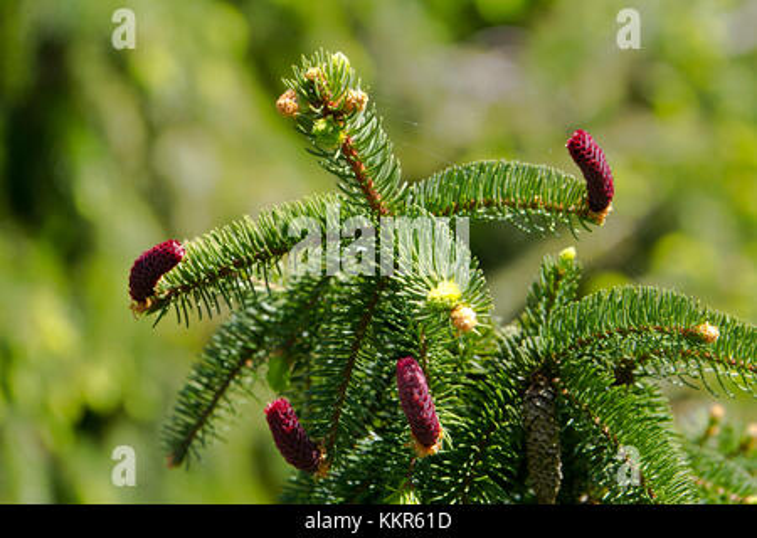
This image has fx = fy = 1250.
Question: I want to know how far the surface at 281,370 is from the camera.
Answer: 24.7 inches

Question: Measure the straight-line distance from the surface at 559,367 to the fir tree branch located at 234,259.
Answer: 6.1 inches

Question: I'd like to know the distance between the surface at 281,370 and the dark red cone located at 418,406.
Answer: 5.7 inches

